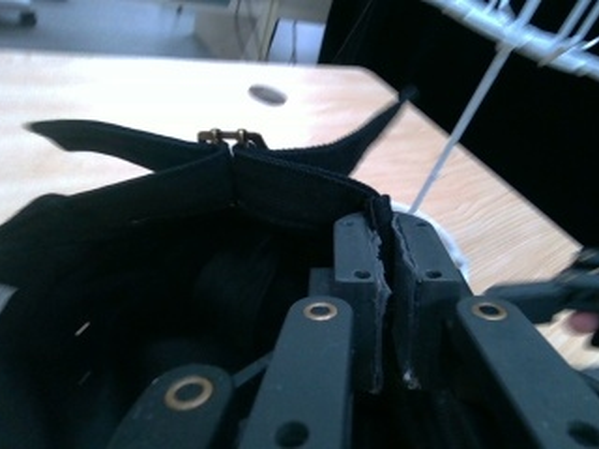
Comparing the spot at (442, 360) with the spot at (216, 341), the nearer to the camera is the spot at (442, 360).
Along the camera's viewing axis, the spot at (442, 363) is 8 centimetres out.
Looking through the camera, the spot at (538, 268) is about 41 centimetres away.
The distance from the camera to the spot at (236, 219) is 14 centimetres.
The range from the camera to the spot at (173, 92) is 46 centimetres.
The camera is separated from the spot at (100, 182) by 33 centimetres.
Taking depth into account, the spot at (173, 92) and the spot at (236, 219) are 37 centimetres apart.
The segment joining the spot at (538, 268) and the spot at (442, 360) has a length of 41 centimetres.
